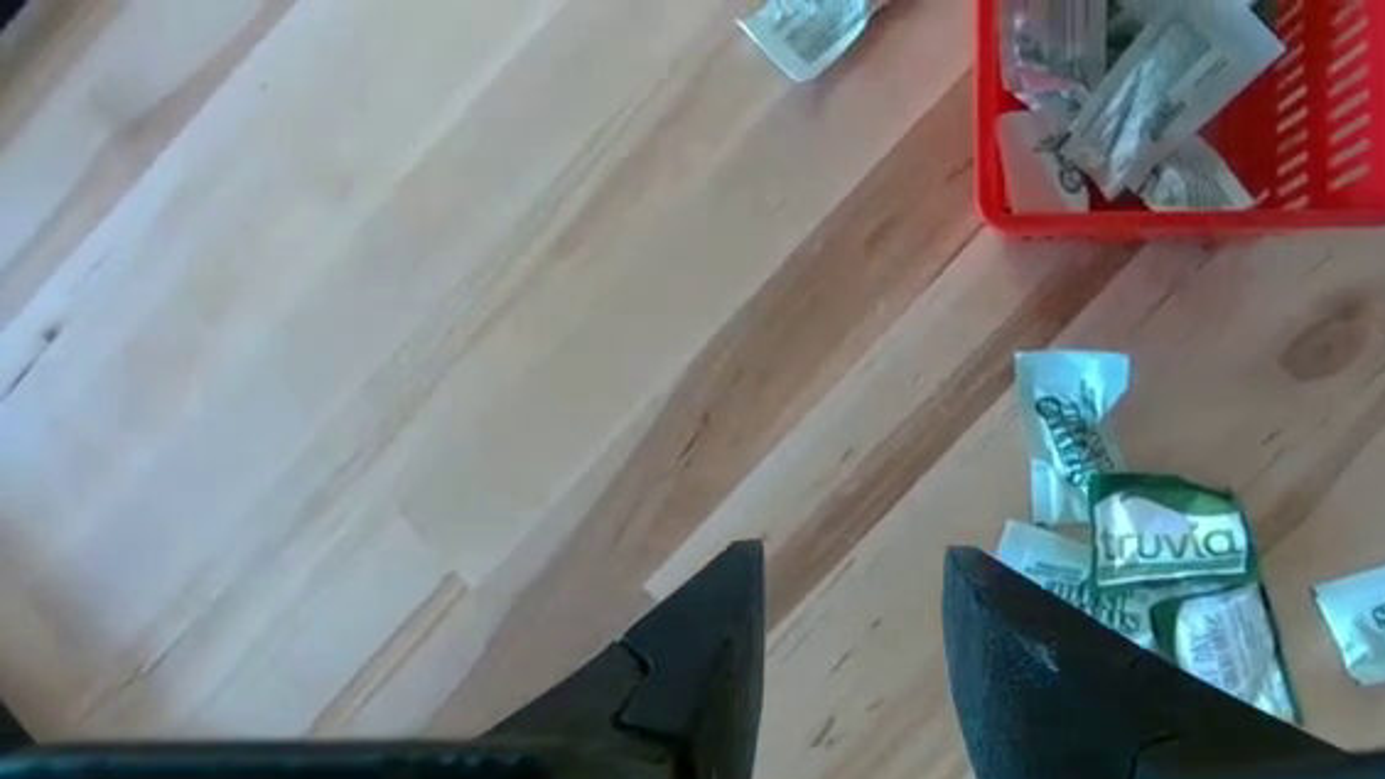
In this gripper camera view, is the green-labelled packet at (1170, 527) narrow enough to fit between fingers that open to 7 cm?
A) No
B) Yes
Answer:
B
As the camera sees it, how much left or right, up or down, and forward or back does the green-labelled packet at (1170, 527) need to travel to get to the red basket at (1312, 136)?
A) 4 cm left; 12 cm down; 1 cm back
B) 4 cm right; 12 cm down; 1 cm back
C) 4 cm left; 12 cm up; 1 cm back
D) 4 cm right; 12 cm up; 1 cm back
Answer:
D
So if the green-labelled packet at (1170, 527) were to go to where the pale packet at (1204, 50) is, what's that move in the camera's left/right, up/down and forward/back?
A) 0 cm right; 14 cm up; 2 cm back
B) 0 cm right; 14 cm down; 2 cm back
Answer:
A
